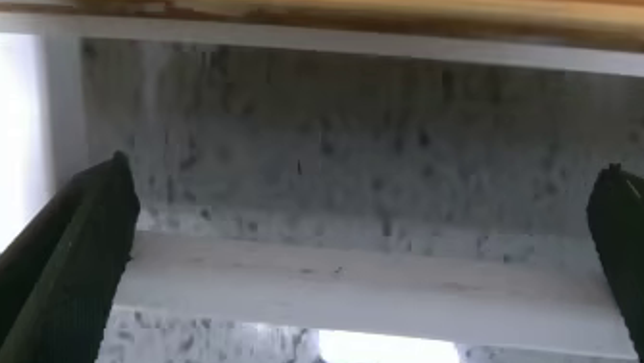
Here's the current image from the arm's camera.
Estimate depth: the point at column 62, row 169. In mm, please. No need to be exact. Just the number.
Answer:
122
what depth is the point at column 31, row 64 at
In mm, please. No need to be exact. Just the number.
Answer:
112
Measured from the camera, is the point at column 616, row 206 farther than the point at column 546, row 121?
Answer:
no
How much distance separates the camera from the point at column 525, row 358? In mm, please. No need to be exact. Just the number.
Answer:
155
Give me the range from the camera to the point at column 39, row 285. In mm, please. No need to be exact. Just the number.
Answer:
87
